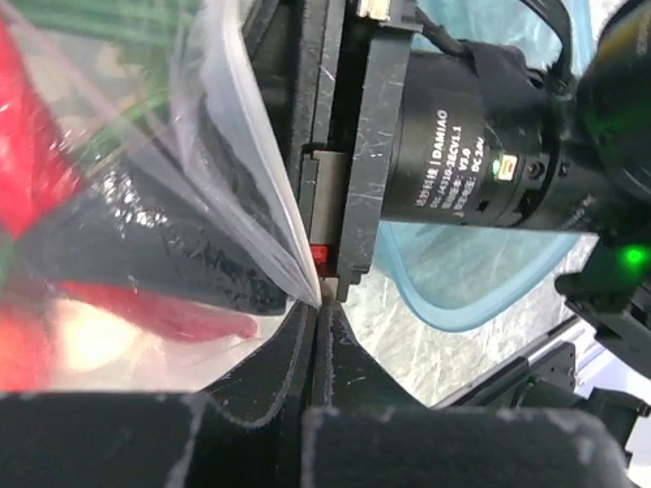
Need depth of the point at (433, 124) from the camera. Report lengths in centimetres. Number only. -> 14.5
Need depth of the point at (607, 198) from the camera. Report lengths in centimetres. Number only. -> 16.4
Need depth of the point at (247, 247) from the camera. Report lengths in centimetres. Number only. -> 15.0
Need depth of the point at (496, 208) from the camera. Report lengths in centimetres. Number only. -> 16.3
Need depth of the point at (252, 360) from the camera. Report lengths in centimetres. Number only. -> 9.5
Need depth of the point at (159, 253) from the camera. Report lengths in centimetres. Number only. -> 15.5
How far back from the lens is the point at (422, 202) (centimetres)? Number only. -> 15.6
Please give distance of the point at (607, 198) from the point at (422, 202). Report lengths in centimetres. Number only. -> 6.4
